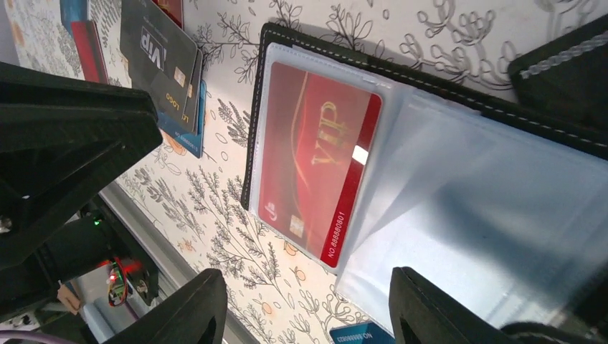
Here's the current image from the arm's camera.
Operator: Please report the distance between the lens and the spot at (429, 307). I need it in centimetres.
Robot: 6.7 centimetres
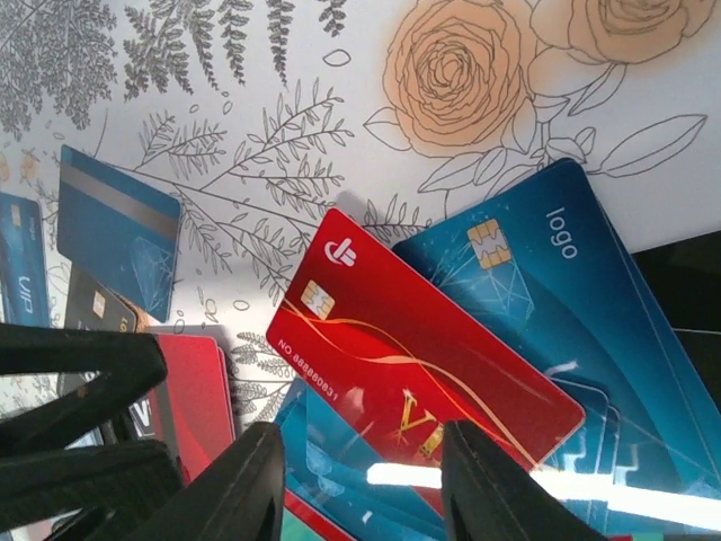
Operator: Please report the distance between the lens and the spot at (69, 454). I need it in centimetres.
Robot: 9.8 centimetres
